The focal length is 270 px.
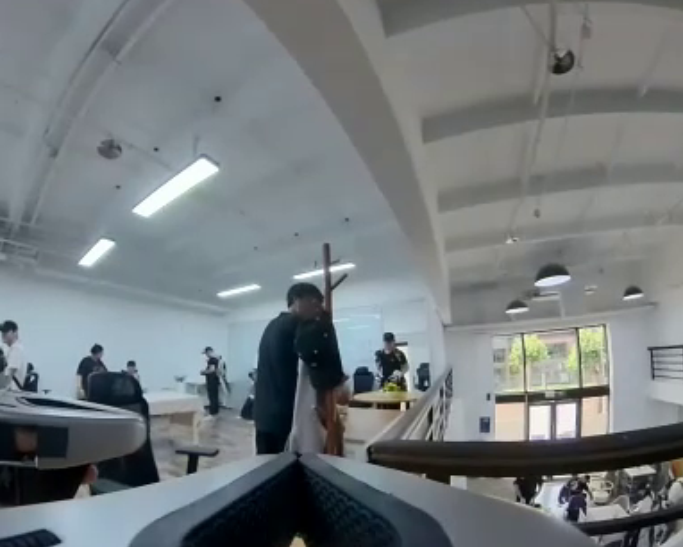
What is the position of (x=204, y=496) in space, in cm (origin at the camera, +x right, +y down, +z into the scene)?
(-3.7, 6.2, 5.3)

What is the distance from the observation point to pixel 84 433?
0.092 metres

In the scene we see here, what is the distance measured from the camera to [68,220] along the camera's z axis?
3.031 meters

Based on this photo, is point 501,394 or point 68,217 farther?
point 501,394

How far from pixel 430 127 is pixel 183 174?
8.299 feet

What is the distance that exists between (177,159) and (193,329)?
368.4 centimetres

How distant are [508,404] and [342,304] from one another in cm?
479.9

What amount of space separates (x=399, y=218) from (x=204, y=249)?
171.63 inches

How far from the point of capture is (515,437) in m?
5.304

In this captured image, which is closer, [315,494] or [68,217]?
[315,494]

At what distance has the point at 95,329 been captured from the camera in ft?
11.580

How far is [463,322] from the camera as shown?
6317mm

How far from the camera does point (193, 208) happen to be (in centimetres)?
368.4

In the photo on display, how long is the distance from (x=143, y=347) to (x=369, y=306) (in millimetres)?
4566

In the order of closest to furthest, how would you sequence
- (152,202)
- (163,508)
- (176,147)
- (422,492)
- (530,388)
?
(163,508)
(422,492)
(152,202)
(176,147)
(530,388)

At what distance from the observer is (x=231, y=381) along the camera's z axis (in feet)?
15.899

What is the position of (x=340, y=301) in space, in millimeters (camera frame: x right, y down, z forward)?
(-12, 569, 5573)

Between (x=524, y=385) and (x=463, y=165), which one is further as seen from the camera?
(x=524, y=385)

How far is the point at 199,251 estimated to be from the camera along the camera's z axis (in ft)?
16.138

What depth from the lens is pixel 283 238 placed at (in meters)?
5.030

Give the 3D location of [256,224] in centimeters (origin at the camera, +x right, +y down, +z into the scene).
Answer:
(-141.3, -86.1, 443.5)

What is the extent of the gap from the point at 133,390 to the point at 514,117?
399.5 centimetres

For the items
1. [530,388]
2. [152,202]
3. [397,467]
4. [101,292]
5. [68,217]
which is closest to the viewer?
[397,467]
